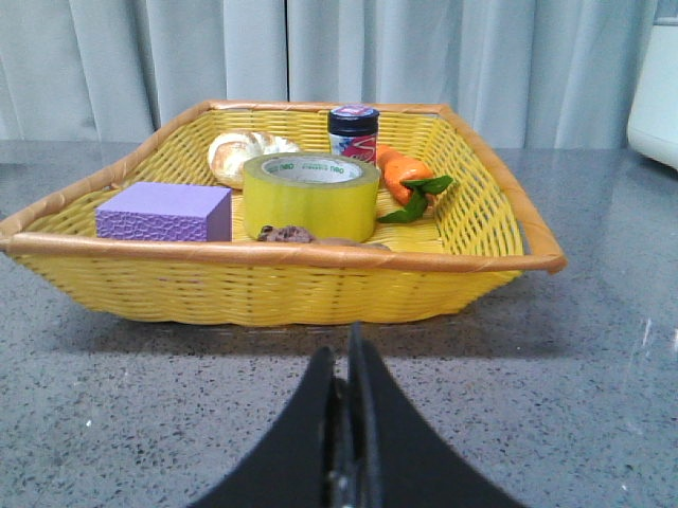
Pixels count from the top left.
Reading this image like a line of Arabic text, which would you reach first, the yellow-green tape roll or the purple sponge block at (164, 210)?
the yellow-green tape roll

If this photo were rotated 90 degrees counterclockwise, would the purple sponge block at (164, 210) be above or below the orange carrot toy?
below

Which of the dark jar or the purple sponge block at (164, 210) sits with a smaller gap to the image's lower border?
the purple sponge block

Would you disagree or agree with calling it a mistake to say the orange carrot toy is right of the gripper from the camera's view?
disagree

